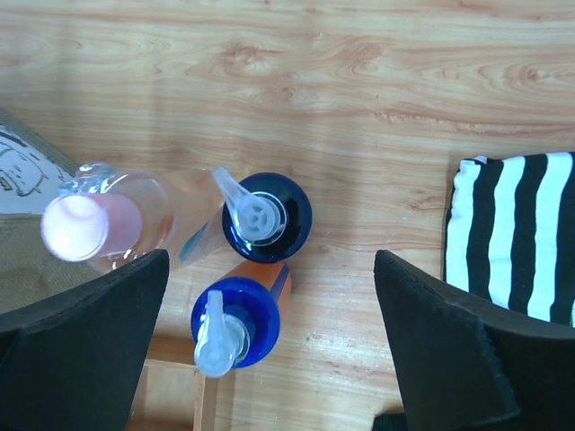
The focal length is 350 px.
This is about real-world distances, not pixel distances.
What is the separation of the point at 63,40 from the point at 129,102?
9.9 cm

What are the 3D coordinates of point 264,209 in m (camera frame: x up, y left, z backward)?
(0.002, 0.010, -0.165)

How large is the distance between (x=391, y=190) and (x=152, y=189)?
0.226 m

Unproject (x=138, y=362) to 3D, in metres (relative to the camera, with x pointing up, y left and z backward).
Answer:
(-0.052, 0.051, -0.121)

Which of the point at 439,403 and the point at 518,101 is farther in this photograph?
the point at 518,101

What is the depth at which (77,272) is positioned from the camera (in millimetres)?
290

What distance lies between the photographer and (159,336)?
0.351 meters

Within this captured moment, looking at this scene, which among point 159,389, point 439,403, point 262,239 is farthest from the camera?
point 159,389

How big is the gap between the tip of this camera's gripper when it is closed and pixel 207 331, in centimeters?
5.2

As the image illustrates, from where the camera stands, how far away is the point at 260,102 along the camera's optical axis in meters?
0.342

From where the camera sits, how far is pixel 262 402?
1.127ft

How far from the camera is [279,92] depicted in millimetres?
341

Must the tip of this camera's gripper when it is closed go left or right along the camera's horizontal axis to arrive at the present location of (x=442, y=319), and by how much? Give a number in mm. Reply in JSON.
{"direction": "right", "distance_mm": 46}

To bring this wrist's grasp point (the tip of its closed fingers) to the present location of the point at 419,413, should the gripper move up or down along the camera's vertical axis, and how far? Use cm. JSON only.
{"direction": "down", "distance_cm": 4.0}

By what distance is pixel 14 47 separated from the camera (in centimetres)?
36.4

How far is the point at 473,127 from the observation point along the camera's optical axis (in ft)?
1.067

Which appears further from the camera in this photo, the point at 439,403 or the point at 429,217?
the point at 429,217

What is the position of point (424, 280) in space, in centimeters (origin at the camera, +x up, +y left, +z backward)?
(-2.1, -4.3, -10.7)

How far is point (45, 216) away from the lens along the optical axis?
14.9 cm

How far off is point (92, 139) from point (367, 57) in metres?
0.287

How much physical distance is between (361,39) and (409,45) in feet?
0.148

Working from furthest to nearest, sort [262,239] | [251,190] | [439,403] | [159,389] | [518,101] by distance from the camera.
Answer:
[159,389], [518,101], [251,190], [262,239], [439,403]

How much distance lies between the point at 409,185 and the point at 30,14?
426mm

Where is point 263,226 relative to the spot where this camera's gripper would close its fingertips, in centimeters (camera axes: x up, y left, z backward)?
(1.3, 0.4, -1.6)

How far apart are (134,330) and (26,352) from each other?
50 mm

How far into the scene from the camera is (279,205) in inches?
7.51

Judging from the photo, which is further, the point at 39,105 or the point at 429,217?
the point at 39,105
